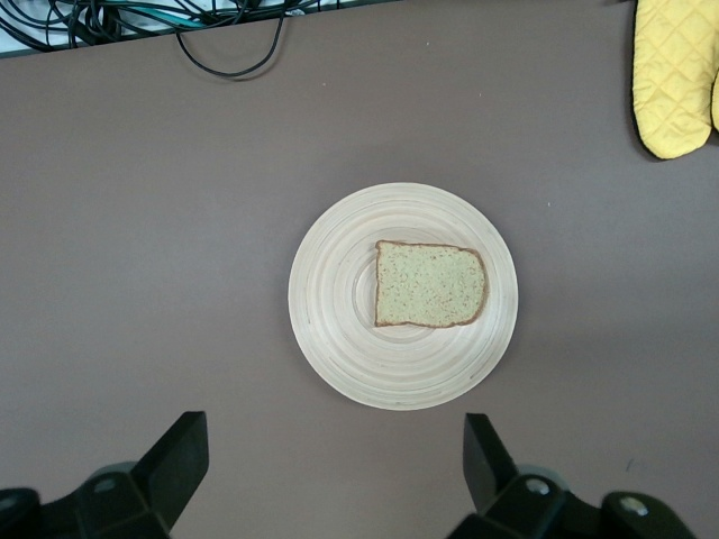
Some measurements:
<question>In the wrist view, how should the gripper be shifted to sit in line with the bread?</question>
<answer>3.9 in right / 0.4 in up</answer>
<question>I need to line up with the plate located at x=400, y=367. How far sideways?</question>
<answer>2.4 in right</answer>
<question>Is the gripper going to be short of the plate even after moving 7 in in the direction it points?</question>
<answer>yes</answer>
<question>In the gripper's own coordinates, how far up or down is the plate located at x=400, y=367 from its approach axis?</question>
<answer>4.1 in down</answer>
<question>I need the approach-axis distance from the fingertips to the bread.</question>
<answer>16.4 in</answer>
